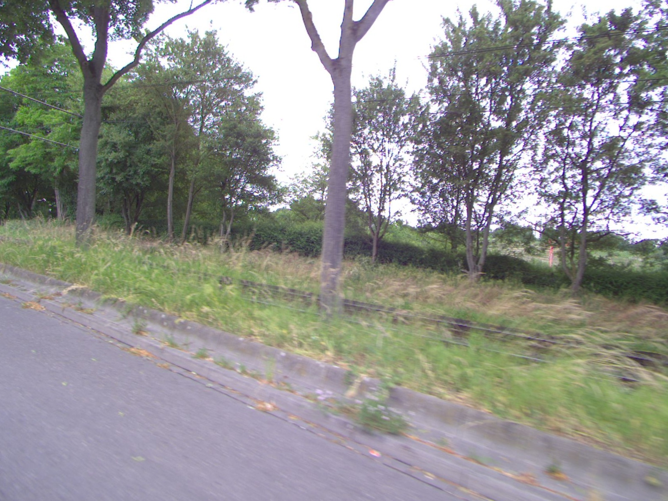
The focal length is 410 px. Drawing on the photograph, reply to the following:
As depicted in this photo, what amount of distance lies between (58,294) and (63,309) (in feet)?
3.90

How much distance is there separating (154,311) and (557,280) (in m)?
18.2

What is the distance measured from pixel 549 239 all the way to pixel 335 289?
1502cm

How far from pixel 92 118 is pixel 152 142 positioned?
1814 cm

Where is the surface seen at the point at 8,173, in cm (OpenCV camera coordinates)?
(-3047, -693, 3910)

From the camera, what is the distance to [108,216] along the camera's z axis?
3269cm

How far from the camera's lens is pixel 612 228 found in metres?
20.0

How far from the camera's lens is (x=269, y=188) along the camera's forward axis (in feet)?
89.4

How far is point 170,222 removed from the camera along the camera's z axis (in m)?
26.6

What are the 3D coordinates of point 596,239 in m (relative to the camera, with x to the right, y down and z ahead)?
(11.09, -0.42, 17.30)

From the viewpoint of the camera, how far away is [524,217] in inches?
784

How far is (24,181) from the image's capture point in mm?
39708

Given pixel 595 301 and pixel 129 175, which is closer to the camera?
pixel 595 301

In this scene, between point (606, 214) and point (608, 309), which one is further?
point (606, 214)

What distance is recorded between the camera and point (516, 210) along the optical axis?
22.5 m

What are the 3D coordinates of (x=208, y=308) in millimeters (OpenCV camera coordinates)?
(-1743, 781, 5709)

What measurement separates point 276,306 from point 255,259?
16.4 meters

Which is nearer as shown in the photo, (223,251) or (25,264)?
(25,264)

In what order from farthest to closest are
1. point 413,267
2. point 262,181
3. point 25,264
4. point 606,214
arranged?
point 262,181, point 413,267, point 606,214, point 25,264

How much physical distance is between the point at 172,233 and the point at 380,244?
1354 centimetres

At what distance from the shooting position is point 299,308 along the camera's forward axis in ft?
21.2

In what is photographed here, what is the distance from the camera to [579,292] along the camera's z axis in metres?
16.5

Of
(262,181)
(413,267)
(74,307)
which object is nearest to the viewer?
(74,307)
